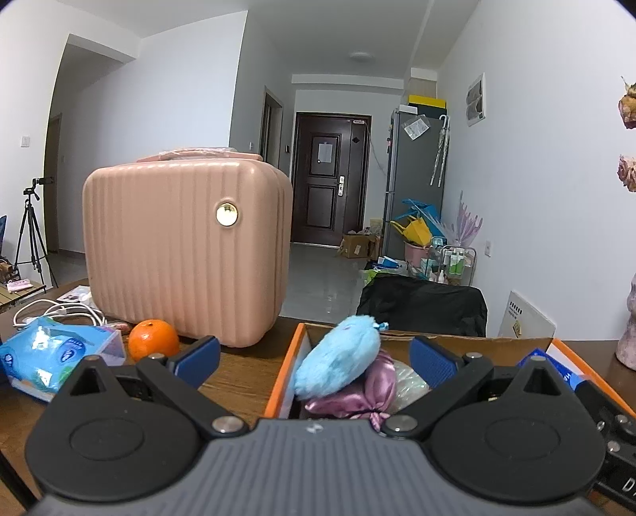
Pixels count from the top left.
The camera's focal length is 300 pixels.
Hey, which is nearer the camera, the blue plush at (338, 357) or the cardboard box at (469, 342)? the blue plush
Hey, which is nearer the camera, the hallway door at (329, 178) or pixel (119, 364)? pixel (119, 364)
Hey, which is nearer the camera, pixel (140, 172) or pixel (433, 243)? pixel (140, 172)
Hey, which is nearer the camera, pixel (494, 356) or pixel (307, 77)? pixel (494, 356)
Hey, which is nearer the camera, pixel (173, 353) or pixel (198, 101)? pixel (173, 353)
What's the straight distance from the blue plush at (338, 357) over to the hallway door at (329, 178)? 453.6 cm
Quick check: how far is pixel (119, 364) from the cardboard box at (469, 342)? 40.1 cm
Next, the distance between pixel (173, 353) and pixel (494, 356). 37.8 cm
